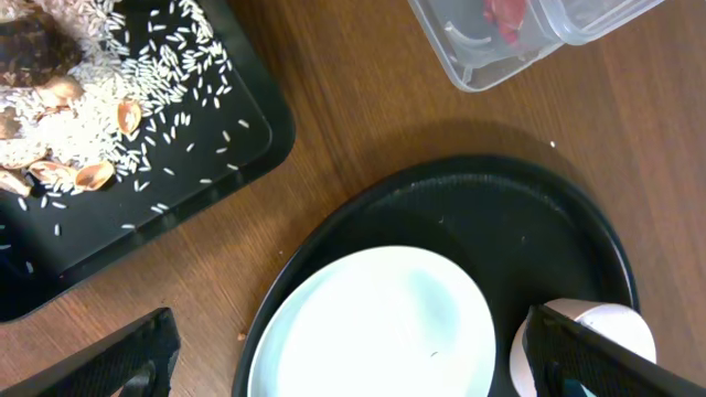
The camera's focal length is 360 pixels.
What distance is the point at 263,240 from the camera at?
24.1 centimeters
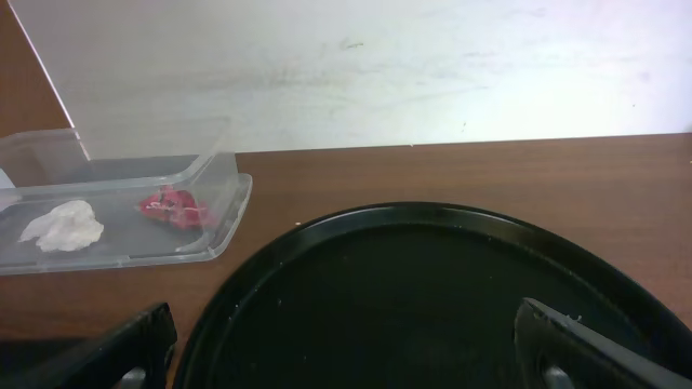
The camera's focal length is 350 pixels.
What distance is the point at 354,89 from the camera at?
58.0 centimeters
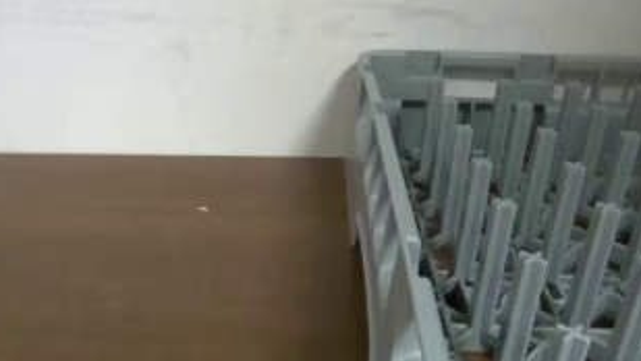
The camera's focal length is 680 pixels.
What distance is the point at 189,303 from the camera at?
41.5 centimeters
